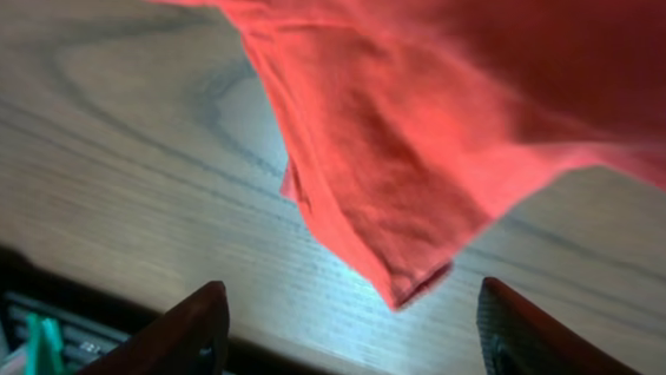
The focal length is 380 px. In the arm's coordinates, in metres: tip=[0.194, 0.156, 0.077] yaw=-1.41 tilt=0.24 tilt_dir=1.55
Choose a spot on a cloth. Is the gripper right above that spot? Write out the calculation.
Cloth: at (467, 77)
Spot straight below the gripper: (393, 183)
Error right in the picture ≈ 0.026 m
Error up in the picture ≈ 0.045 m
Picture right, in the arm's axes = (cos(yaw), sin(yaw)) = (cos(-1.41), sin(-1.41)) = (0.160, -0.987)
Picture up, in the arm's axes = (-sin(yaw), cos(yaw)) = (0.987, 0.160)
Move = error right · picture right + error up · picture up = 0.026 · (0.160, -0.987) + 0.045 · (0.987, 0.160) = (0.049, -0.018) m
Goal = tip + move = (0.194, 0.156) + (0.049, -0.018) = (0.243, 0.138) m
Length of the move = √(0.049² + (-0.018)²) = 0.052 m
Lined up (within 0.02 m)? 0.052 ≥ 0.02, so no
